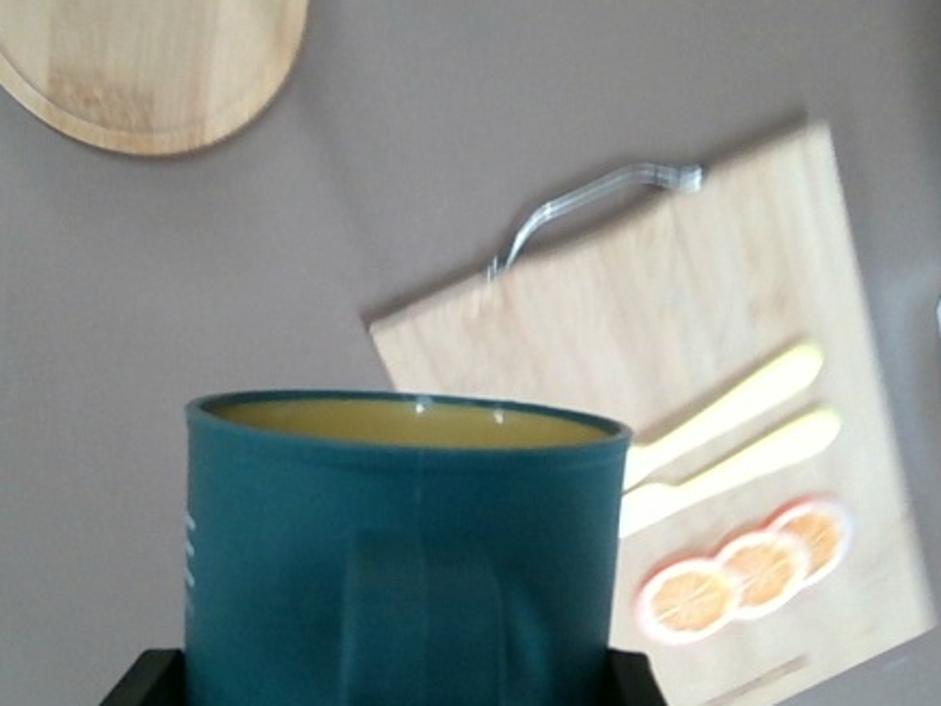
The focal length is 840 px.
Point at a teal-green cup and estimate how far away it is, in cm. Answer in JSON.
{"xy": [402, 558], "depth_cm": 10.6}
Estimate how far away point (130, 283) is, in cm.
37.7
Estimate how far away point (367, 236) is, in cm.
39.0
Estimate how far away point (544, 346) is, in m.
0.407
